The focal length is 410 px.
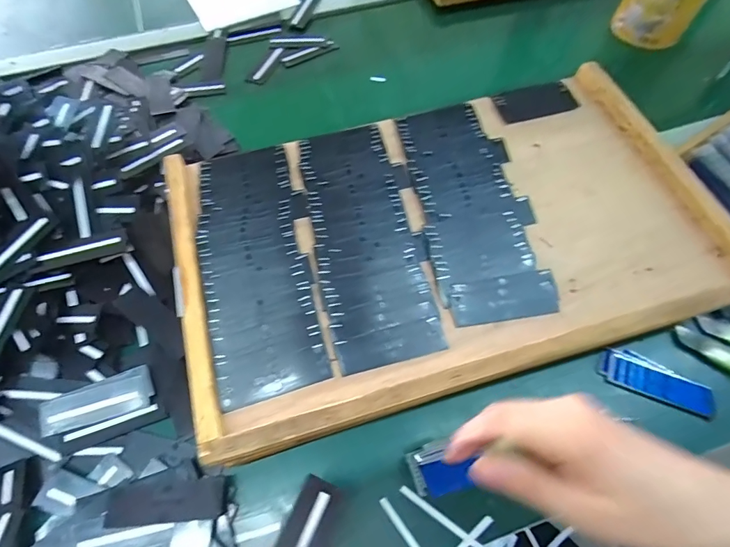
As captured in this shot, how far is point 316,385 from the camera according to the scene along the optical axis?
0.332m

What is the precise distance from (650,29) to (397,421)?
2.230 feet

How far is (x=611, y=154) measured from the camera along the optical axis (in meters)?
0.440

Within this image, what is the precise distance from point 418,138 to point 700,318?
346 mm

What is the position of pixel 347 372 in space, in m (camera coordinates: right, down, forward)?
(-0.015, 0.082, 0.340)

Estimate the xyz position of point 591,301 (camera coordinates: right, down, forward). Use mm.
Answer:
(207, 26, 387)

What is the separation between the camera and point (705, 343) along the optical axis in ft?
1.397

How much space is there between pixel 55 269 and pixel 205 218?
0.541 ft

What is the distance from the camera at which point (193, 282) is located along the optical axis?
1.161 ft

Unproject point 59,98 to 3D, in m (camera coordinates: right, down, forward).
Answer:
(-0.357, -0.204, 0.466)

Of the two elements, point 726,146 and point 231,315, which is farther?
point 726,146

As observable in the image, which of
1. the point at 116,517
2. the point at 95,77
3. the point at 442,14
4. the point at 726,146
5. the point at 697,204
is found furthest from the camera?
the point at 442,14

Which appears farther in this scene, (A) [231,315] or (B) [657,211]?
(B) [657,211]

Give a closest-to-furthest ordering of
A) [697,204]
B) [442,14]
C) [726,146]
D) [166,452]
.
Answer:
[166,452], [697,204], [726,146], [442,14]

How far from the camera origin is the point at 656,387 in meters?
0.401

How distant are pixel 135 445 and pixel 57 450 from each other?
0.217 ft

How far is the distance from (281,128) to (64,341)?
0.361m

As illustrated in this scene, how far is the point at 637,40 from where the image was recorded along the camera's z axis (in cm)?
64.0

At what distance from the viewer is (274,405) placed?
322mm

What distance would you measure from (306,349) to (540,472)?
0.617ft

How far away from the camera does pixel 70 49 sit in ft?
2.070

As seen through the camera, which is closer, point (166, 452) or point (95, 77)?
point (166, 452)

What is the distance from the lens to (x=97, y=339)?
386mm
